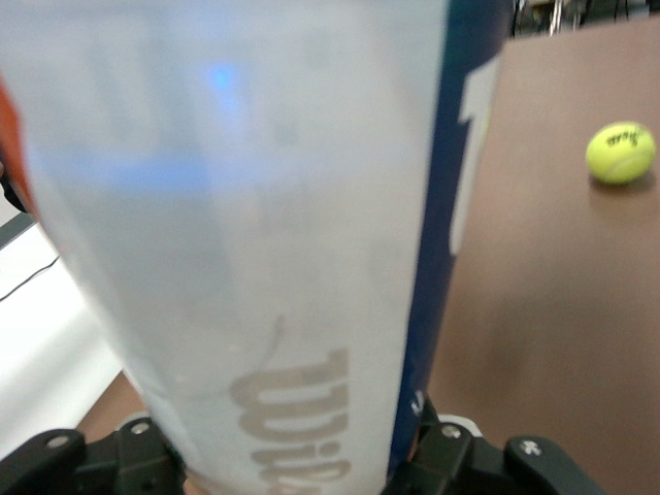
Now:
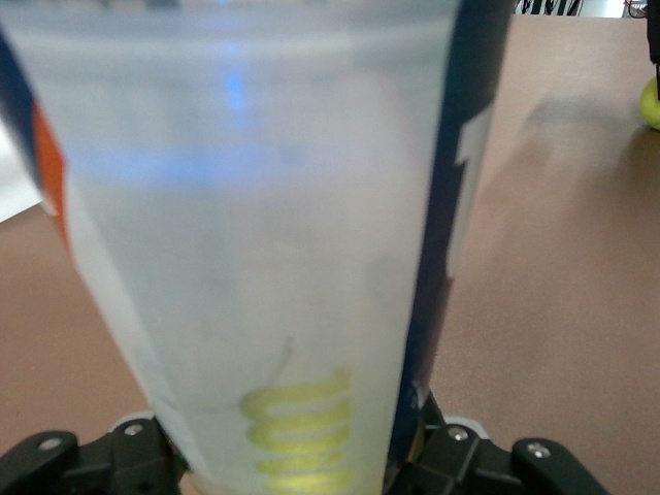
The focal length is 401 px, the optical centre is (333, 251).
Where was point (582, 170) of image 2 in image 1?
[554, 240]
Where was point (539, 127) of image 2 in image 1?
[510, 194]
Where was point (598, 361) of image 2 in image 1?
[596, 452]
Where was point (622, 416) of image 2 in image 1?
out of view
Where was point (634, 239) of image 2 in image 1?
[608, 312]
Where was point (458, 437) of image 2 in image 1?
on the gripper
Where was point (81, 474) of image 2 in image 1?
on the gripper
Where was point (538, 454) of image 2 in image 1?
on the gripper
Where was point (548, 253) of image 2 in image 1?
[539, 344]
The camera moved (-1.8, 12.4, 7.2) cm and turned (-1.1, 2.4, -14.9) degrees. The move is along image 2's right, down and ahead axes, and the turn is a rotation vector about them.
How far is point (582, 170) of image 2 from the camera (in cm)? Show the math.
Match in image 1: (554, 240)
Lens distortion: small
Without the rotation = (554, 240) rotated by (1.1, -2.4, 14.9) degrees = (529, 287)
Shift in y = 287 - 170 = 117 px
Pixels from centre = 287 - 251 = 36 px
Depth = (focal length * move down - pixels from centre * move ahead) / shift = (401 * 12.4 - 36 * 7.2) / 117 = (4972.4 - 259.2) / 117 = 4713.2 / 117 = 40.3 cm
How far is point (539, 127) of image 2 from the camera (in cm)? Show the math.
Match in image 1: (510, 194)
Lens distortion: small
Without the rotation = (510, 194) rotated by (1.1, -2.4, 14.9) degrees = (500, 232)
Shift in y = 232 - 127 = 105 px
Pixels from centre = 232 - 251 = -19 px
Depth = (focal length * move down - pixels from centre * move ahead) / shift = (401 * 12.4 - (-19) * 7.2) / 105 = (4972.4 - (-136.8)) / 105 = 5109.2 / 105 = 48.7 cm
